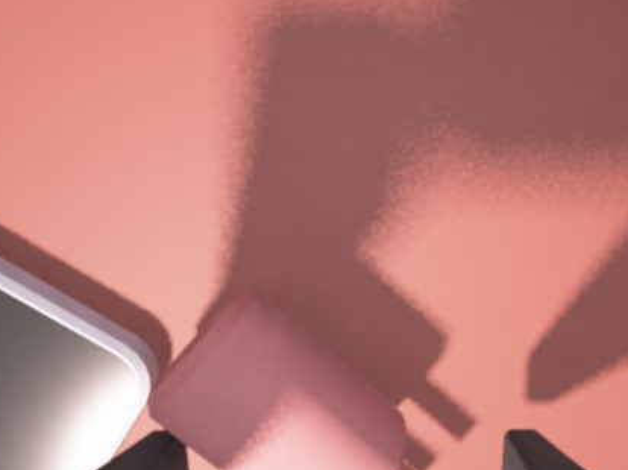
Shift needed to aim at the charger, excluding any forward motion in mm? Just the number. Use signs: + is right and up.
(-9, 16)

To aim straight at the spot at pixel [420, 240], how far up or down in the tool frame should the gripper travel in mm? Just the number. Use signs: + is up.
42

Find: distance between gripper tips and the spot at pixel [584, 432]. I need it in mm. Just the number.
57

